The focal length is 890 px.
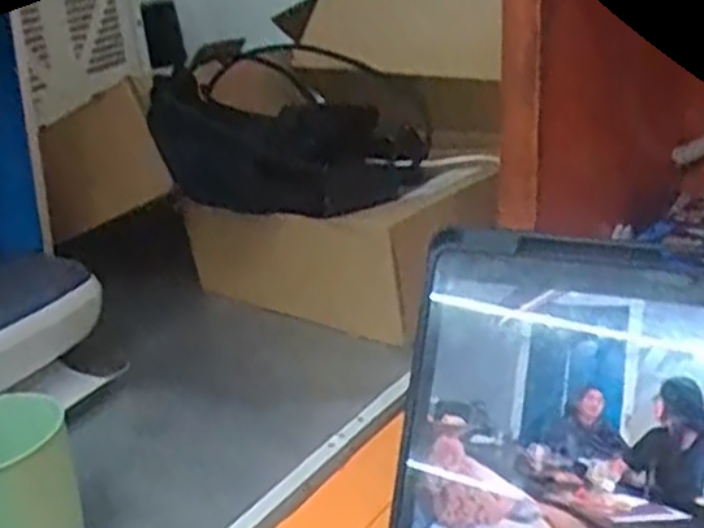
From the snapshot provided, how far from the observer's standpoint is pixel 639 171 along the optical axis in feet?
2.82

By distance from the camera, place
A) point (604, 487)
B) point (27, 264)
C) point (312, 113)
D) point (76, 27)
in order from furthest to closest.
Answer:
point (76, 27) → point (27, 264) → point (312, 113) → point (604, 487)

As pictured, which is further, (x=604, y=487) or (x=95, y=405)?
(x=95, y=405)

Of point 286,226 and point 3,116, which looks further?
point 286,226

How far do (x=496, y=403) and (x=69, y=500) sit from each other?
0.908ft

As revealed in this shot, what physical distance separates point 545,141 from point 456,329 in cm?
21.9

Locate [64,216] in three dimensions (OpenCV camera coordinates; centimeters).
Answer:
(-25.3, -4.2, 77.4)

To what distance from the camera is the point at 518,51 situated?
58.6 cm

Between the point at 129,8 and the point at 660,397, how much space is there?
31.91 inches

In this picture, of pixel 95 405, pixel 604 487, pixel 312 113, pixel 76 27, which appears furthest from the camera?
pixel 76 27

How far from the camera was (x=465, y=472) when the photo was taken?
0.45 m

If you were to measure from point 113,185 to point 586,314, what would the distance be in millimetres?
533

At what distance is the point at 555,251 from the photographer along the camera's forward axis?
0.45 meters

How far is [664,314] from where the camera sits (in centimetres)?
42.4

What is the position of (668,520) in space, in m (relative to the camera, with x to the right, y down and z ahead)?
(0.146, 0.118, 0.411)

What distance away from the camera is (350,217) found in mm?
737

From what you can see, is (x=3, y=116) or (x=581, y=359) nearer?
(x=581, y=359)

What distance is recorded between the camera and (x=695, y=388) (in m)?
0.42

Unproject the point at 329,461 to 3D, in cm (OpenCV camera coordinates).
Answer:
(-1.4, 12.2, 54.7)

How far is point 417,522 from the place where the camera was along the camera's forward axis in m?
0.45

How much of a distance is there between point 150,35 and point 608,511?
835mm

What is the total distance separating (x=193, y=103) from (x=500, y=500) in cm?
40.7

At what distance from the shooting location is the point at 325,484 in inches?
20.72
